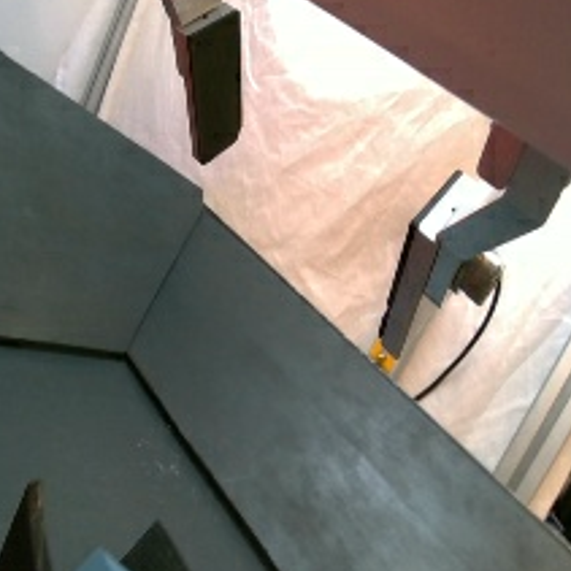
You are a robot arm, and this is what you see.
What's nearer the camera in this picture, the spot at pixel (58,144) or the spot at pixel (269,182)? Answer in a sentence.
Answer:
It looks like the spot at pixel (58,144) is nearer.
What depth would a depth sensor at the camera report for the spot at pixel (537,166)? No need to be exact. Answer in a sentence.
Answer:
The spot at pixel (537,166) sits about 9 centimeters away.
Check whether the spot at pixel (47,158) lies at a greater depth than the spot at pixel (133,123).
Answer:
no
Which of the spot at pixel (104,142) and the spot at pixel (320,461) is the camera farther from? Tell me briefly.
Answer:
The spot at pixel (104,142), I'd say.
From the spot at pixel (133,123), how far is the spot at pixel (537,166)? No need to be exact. Tell me briefly.
Answer:
Just about 85 centimeters.
Estimate the real-world distance between the spot at pixel (58,144) and the spot at pixel (320,461). No need to be exact. Tell me briefly.
Answer:
About 36 centimeters.
